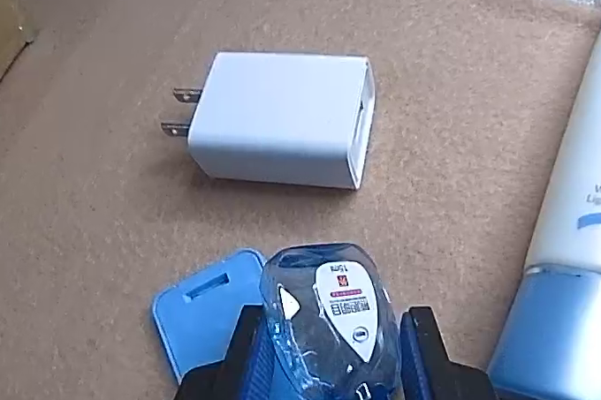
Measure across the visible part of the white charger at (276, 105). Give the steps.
Physical size: about 3.8 cm
Endpoints: (270, 183), (281, 52)
Size in pixels = sqrt((281 - 270)^2 + (183 - 52)^2) = 131 px
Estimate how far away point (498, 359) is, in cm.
11.0
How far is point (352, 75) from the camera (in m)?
0.15
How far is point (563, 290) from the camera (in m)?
0.11
